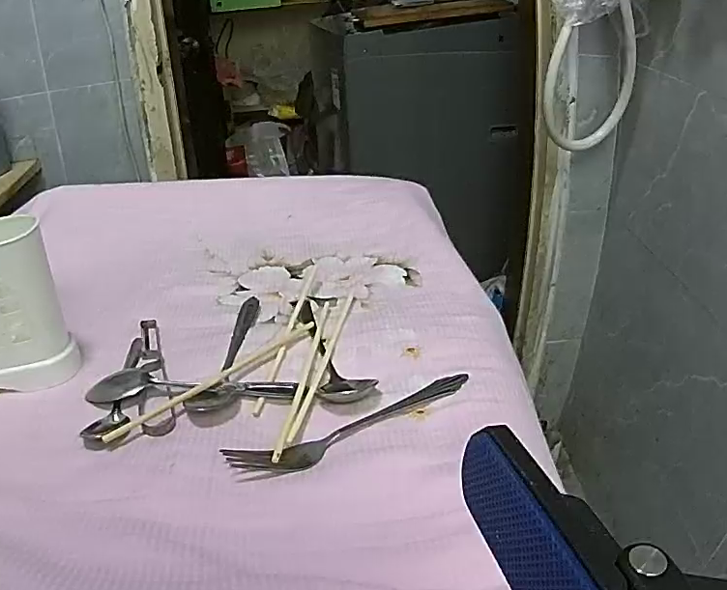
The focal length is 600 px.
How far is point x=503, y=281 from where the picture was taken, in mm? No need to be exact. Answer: 1428
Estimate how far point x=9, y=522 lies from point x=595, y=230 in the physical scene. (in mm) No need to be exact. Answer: 1095
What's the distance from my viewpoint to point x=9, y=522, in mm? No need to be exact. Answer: 291
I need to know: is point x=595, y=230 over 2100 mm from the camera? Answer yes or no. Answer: no
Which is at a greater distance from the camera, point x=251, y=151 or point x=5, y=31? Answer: point x=251, y=151
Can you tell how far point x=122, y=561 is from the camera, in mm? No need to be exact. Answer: 277
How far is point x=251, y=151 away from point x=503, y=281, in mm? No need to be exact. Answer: 929
